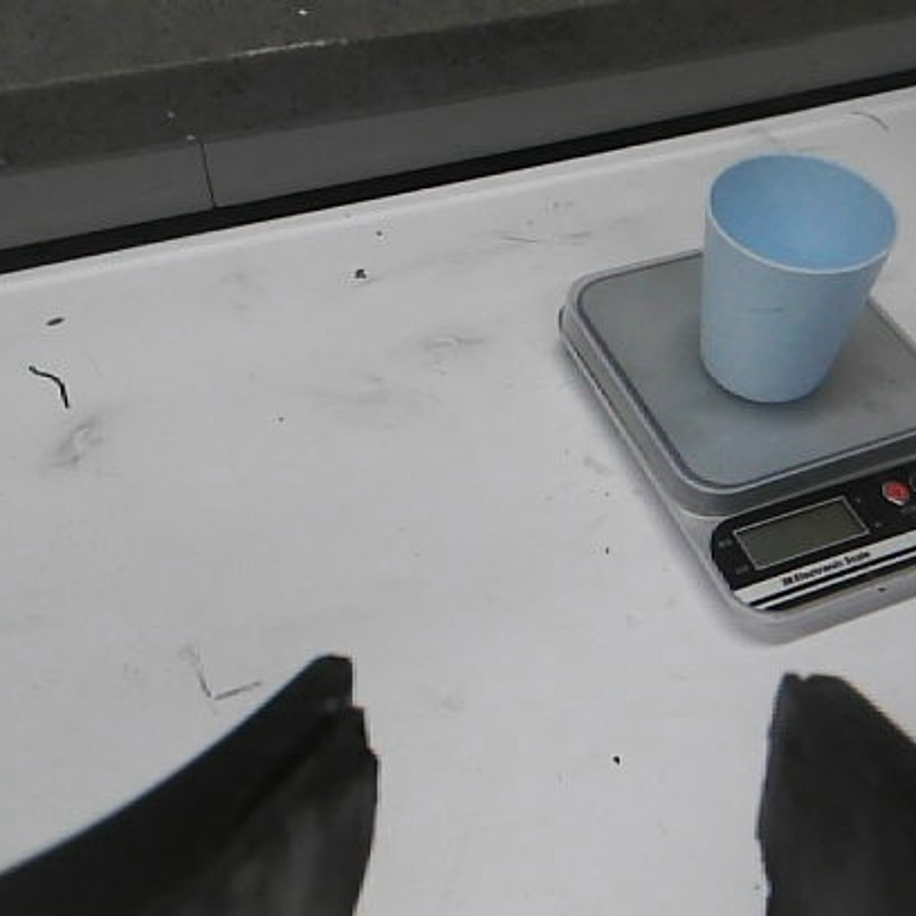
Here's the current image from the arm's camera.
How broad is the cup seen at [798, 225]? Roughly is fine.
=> 6 centimetres
